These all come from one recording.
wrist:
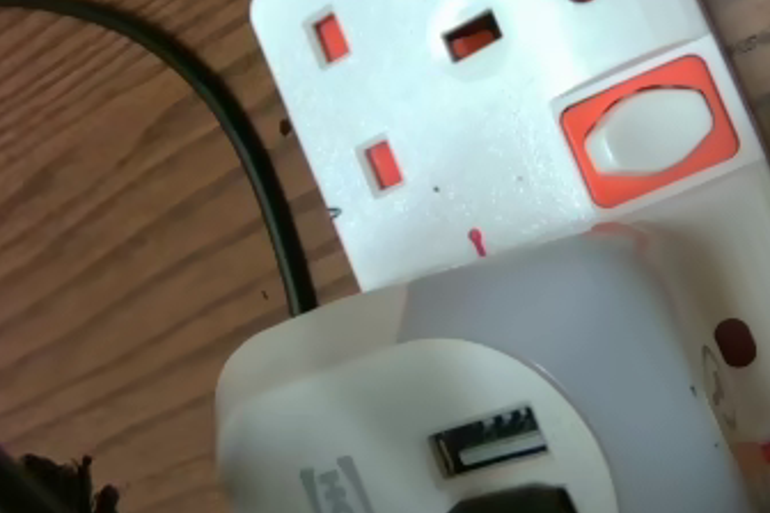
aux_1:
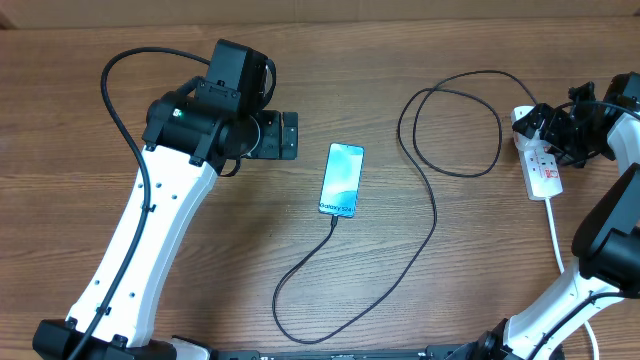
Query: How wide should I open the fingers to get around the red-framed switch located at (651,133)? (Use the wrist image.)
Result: That'd be about 1.5 cm.
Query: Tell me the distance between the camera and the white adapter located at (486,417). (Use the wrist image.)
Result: It's about 7.9 cm away.
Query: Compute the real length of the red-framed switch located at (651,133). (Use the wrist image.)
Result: I make the red-framed switch located at (651,133) about 2.2 cm.
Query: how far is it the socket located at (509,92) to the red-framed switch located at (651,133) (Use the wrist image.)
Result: roughly 2.1 cm
